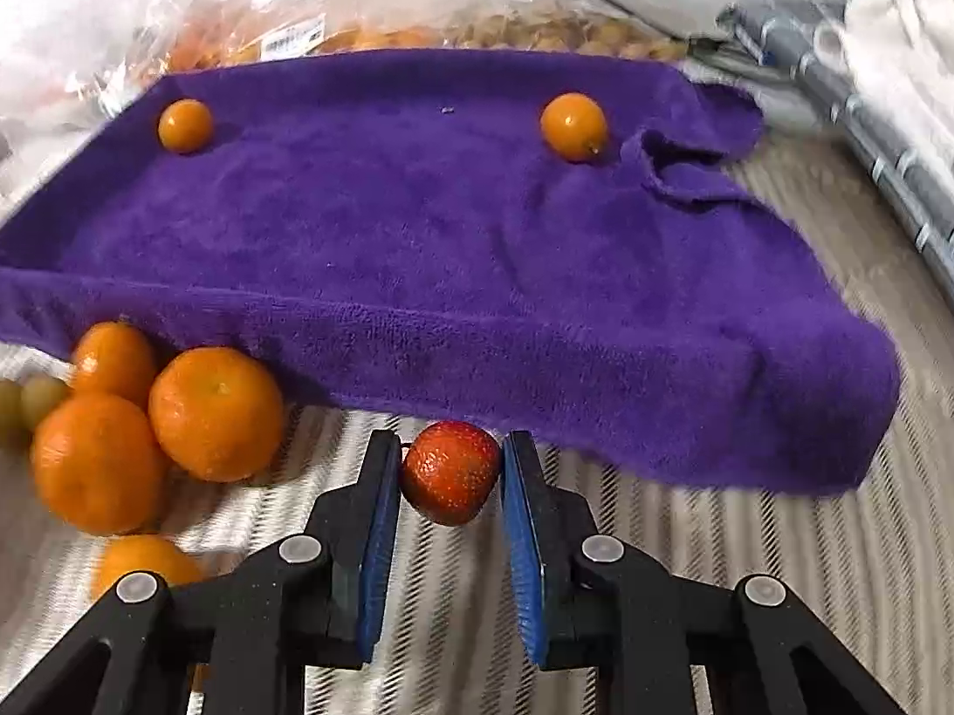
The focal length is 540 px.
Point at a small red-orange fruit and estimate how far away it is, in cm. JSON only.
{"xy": [451, 472], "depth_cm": 10.5}
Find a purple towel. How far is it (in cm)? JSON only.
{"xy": [441, 258], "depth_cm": 20.0}
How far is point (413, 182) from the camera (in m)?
0.239
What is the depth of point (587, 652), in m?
0.065
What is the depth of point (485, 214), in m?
0.215
